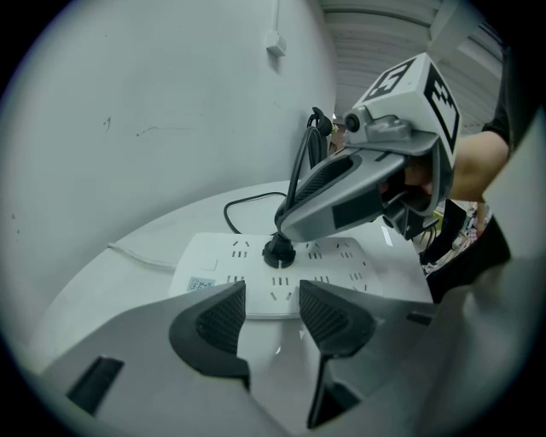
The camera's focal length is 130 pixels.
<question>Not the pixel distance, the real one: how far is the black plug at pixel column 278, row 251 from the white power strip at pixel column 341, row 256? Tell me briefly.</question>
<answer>Straight line: 0.072 m.</answer>
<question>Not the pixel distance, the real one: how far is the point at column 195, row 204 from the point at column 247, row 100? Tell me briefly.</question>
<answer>Straight line: 0.388 m.</answer>
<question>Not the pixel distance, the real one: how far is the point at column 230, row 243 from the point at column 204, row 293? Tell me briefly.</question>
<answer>Straight line: 0.068 m.</answer>
